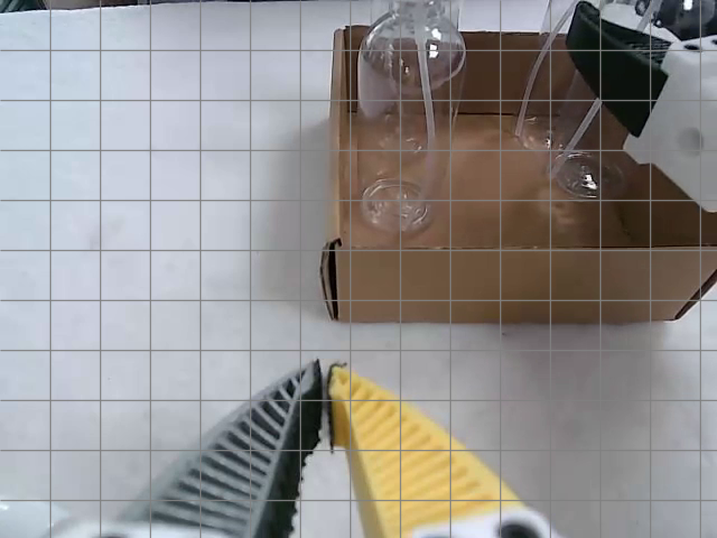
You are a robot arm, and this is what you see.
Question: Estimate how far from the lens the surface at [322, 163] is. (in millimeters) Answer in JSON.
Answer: {"estimate_mm": 313}

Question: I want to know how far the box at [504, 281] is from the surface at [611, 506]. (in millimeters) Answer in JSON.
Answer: {"estimate_mm": 94}

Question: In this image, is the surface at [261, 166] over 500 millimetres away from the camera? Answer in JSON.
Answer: {"estimate": false}

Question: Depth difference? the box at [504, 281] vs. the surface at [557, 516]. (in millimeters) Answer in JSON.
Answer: {"estimate_mm": 30}

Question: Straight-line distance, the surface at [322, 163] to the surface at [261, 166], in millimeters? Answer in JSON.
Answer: {"estimate_mm": 37}

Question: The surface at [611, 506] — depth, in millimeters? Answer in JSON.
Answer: {"estimate_mm": 190}

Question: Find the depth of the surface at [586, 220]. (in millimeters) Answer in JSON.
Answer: {"estimate_mm": 293}

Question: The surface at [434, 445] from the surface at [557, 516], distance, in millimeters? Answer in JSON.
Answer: {"estimate_mm": 123}

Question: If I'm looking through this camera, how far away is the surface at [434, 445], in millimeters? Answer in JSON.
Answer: {"estimate_mm": 100}

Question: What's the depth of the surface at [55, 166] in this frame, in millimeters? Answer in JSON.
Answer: {"estimate_mm": 311}

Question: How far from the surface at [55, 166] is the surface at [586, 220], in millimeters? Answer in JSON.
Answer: {"estimate_mm": 320}

